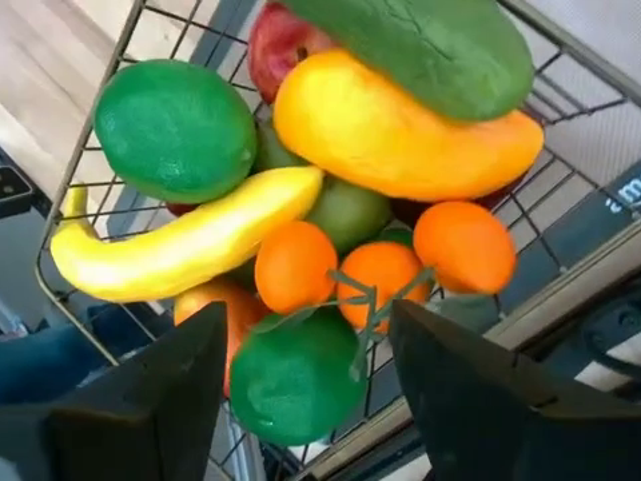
(1) In the camera image, is it false that the round green fruit at [174, 118] isn't on the cucumber at [446, 46]'s right?
Solution: no
(2) In a depth map coloured red for near and blue for far, would the cucumber at [446, 46] be redder than the red apple at [286, 39]?
Solution: yes
(3) A rope from the camera is just long enough to reach the cucumber at [446, 46]. Would it reach the red apple at [286, 39] too?
Solution: no
(4) Which way would a fan aimed from the cucumber at [446, 46] at the red apple at [286, 39] push the air, left or right as seen by the camera?
Solution: left
(5) In a frame centered on the round green fruit at [174, 118] with image x pointing right, is the x coordinate of the red apple at [286, 39] negative or positive?
Solution: positive
